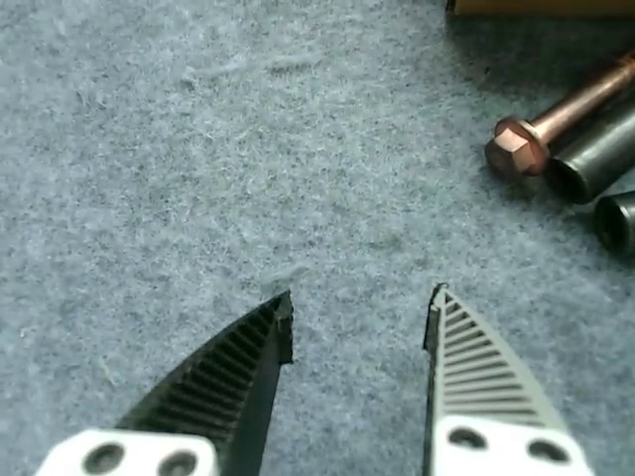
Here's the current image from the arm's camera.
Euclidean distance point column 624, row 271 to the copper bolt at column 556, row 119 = 2.0 in
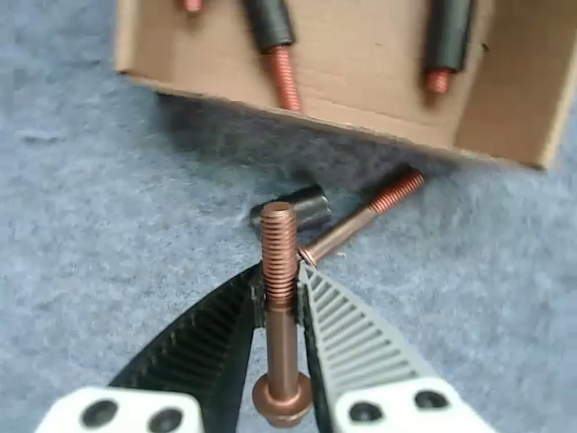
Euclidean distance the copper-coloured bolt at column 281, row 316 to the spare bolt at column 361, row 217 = 3.4 in
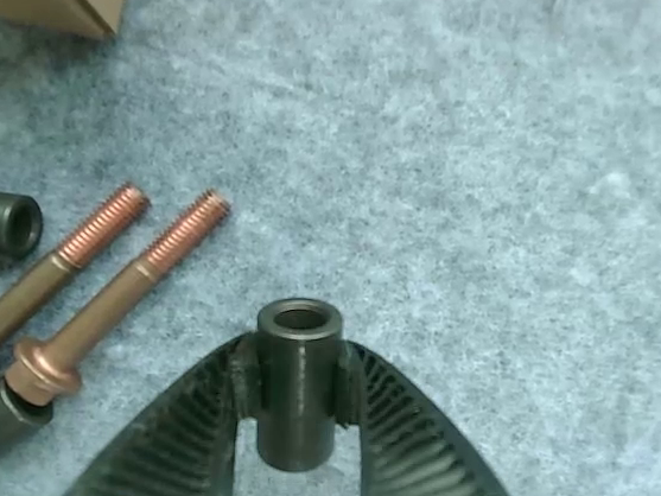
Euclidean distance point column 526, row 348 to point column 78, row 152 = 5.6 in
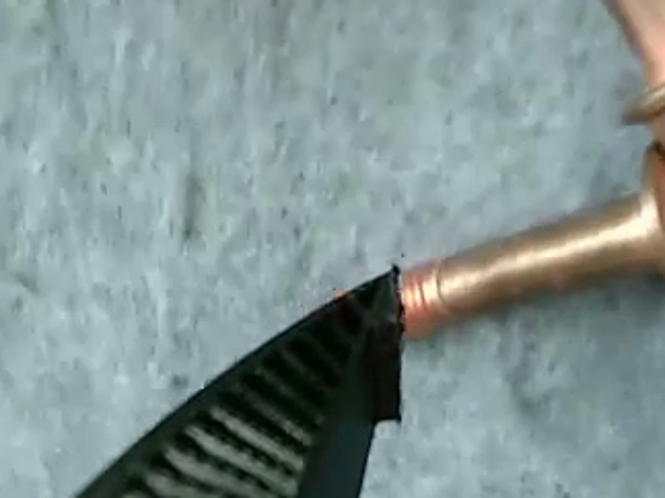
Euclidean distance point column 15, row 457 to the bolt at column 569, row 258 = 6.2 in
